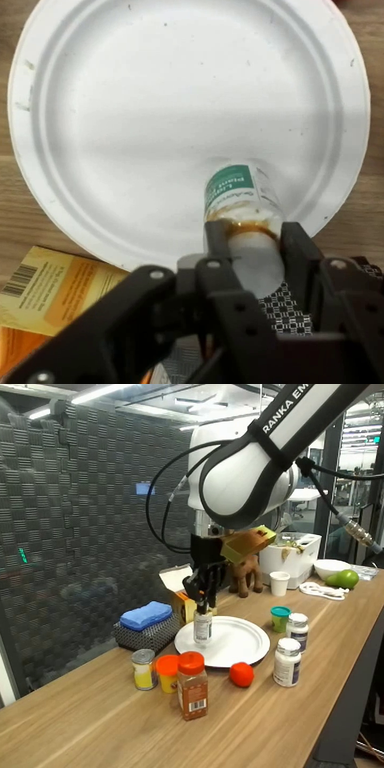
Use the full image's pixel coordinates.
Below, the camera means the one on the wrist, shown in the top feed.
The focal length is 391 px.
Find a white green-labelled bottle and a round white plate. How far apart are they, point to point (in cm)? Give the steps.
White green-labelled bottle: at (244, 213), depth ≈ 17.6 cm
Round white plate: at (181, 86), depth ≈ 24.5 cm
Offset across the image ≈ 8.1 cm
Depth offset = 24.5 - 17.6 = 6.9 cm
Straight-line distance = √(offset across the image² + depth offset²) = √(8.1² + 6.9²) = 10.6 cm
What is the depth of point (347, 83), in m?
0.217
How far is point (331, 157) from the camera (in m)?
0.242
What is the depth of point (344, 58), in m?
0.211
